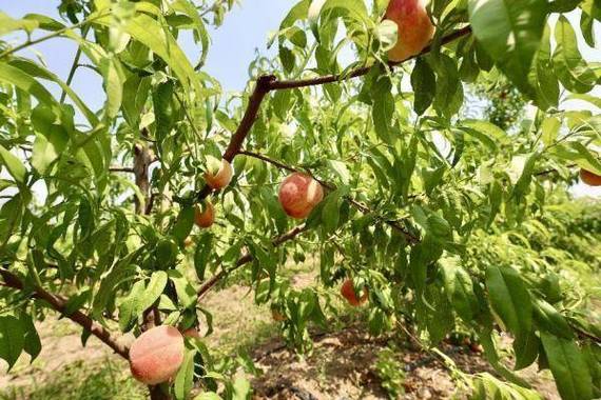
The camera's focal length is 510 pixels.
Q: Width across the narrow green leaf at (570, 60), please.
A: 0.03 m
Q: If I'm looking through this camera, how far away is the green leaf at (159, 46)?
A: 0.51 m
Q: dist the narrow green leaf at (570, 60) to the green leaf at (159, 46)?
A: 0.45 m
